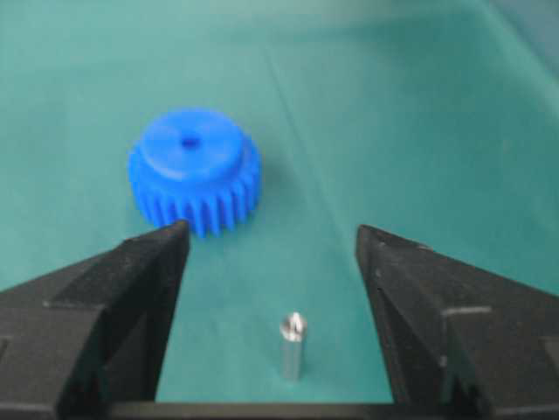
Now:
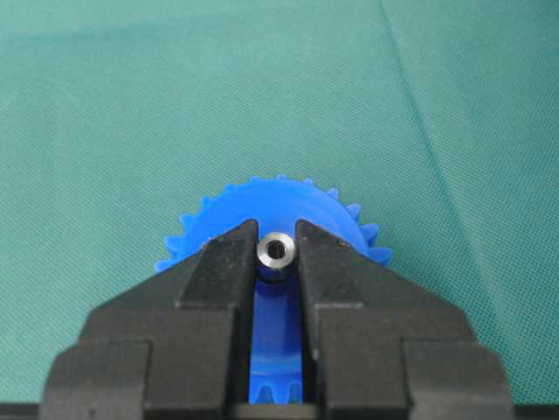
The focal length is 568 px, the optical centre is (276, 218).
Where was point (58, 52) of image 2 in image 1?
[67, 74]
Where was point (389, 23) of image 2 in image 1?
[269, 55]
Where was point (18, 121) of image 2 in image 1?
[43, 108]
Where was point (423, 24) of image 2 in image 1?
[289, 55]
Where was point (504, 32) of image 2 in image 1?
[337, 58]
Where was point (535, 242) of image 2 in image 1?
[347, 155]
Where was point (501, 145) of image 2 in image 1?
[331, 112]
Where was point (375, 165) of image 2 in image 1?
[257, 123]
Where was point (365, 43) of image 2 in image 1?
[254, 65]
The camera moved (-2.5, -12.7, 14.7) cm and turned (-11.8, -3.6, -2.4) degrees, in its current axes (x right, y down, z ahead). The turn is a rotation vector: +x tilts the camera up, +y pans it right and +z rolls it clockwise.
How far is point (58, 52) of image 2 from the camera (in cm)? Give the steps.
In image 1: (67, 74)
Lens distortion: small
Corrected for the turn = (67, 74) rotated by (11.8, 3.6, 2.4) degrees = (101, -63)
Parallax in y = -63 - 52 = -115 px
Pixels from centre = -63 - 218 = -281 px
Depth = (focal length · move down - pixels from centre · move ahead) / parallax = (568 · (-12.7) - (-281) · 14.7) / (-115) = (-7213.6 - (-4130.7)) / (-115) = -3082.9 / (-115) = 26.8 cm
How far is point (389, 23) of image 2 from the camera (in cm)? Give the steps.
In image 1: (269, 55)
Lens distortion: small
Corrected for the turn = (269, 55) rotated by (11.8, 3.6, 2.4) degrees = (316, -81)
Parallax in y = -81 - 23 = -104 px
Pixels from centre = -81 - 218 = -299 px
Depth = (focal length · move down - pixels from centre · move ahead) / parallax = (568 · (-12.7) - (-299) · 14.7) / (-104) = (-7213.6 - (-4395.3)) / (-104) = -2818.3 / (-104) = 27.1 cm
